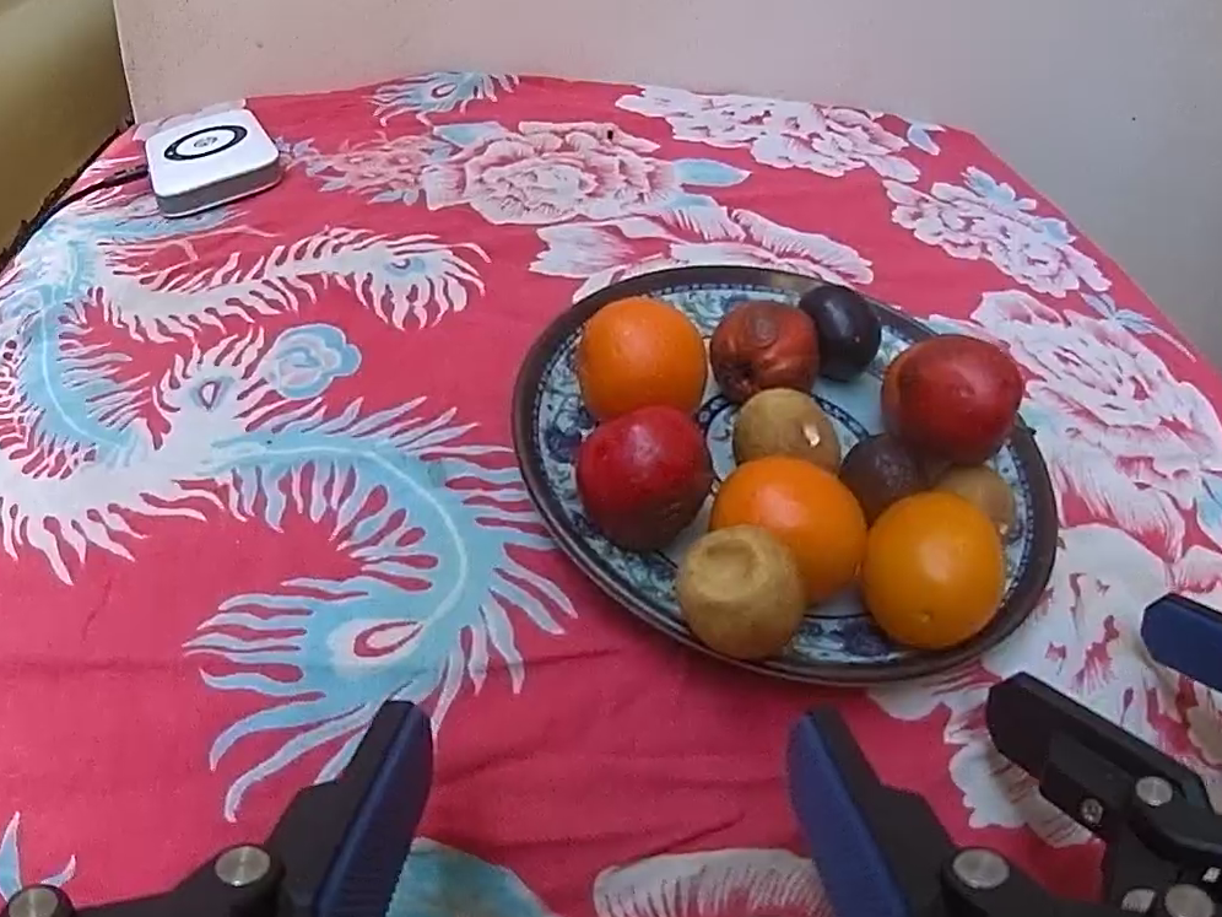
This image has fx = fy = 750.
Query: If only the left half of the picture were blacked out, would the blue patterned plate at <837, 647> be mostly blacked out too?
Result: no
Query: In a top-to-bottom list of what's in the photo, would the small yellow-brown round fruit at <742, 597> be placed ahead of the brown fruit at <762, 341>?
Result: no
